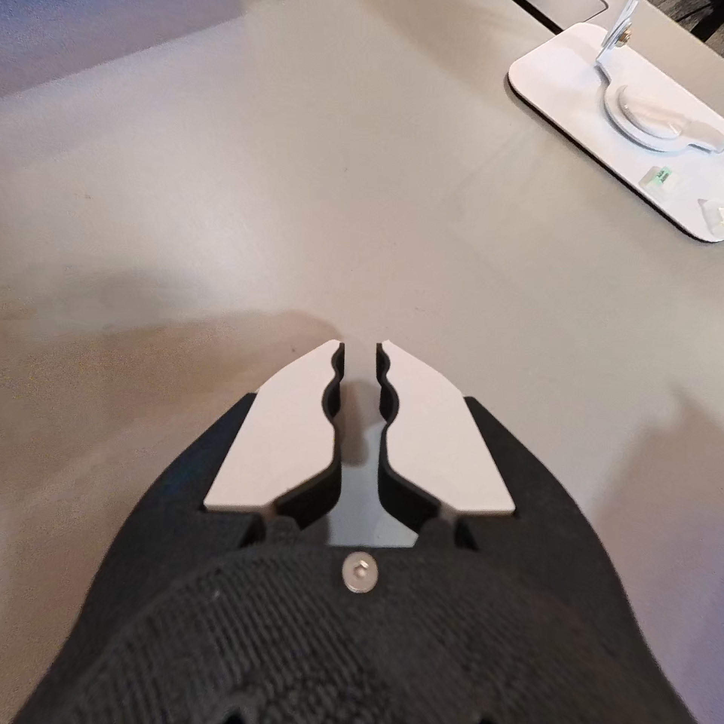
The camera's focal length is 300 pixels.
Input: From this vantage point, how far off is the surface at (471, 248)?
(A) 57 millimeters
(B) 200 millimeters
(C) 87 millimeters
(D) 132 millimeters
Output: (B) 200 millimeters
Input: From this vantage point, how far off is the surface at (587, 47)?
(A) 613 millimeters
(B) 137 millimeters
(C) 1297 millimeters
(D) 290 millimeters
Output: (D) 290 millimeters
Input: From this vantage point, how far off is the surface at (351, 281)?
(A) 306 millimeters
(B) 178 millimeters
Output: (B) 178 millimeters
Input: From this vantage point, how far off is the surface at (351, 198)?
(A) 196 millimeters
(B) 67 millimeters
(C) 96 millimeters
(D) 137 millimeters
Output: (A) 196 millimeters
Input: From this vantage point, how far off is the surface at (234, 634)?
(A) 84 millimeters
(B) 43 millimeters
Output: (B) 43 millimeters
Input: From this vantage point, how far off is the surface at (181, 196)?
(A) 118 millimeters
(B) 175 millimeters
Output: (B) 175 millimeters
